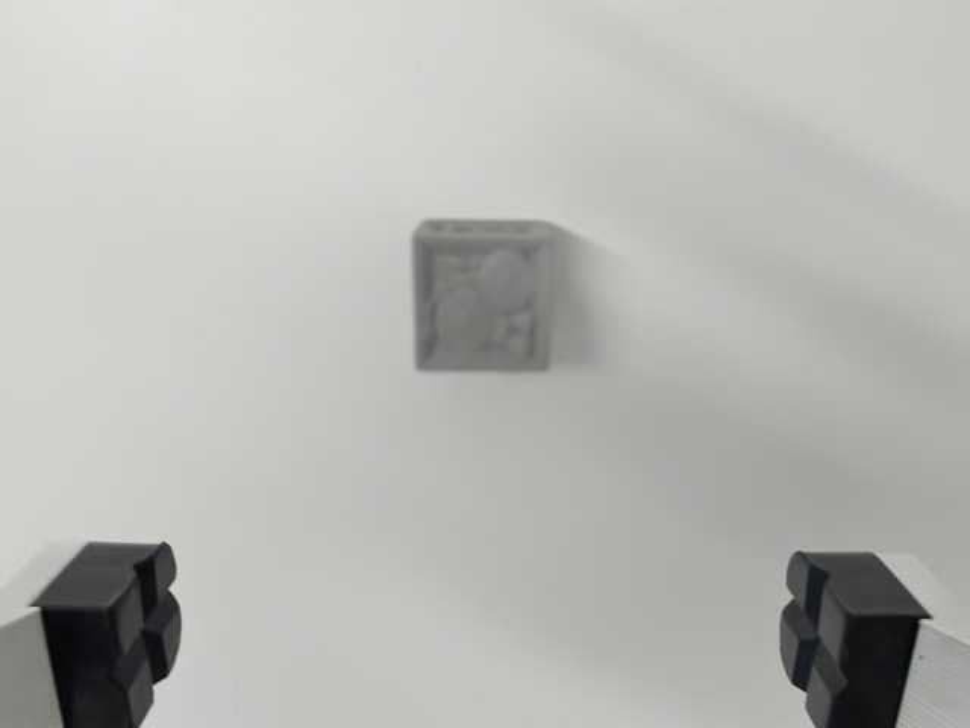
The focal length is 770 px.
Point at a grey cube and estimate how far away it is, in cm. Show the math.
Location: (482, 272)
Opposite edges: (416, 294), (550, 294)
Size in pixels = 550 - 416 = 134 px
Actual size ≈ 5.2 cm
Depth = focal length * actual size / size in pixels = 770 * 5.2 / 134 = 29.9 cm
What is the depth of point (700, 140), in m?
0.326
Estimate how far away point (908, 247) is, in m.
0.339
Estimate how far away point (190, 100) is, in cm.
32.1
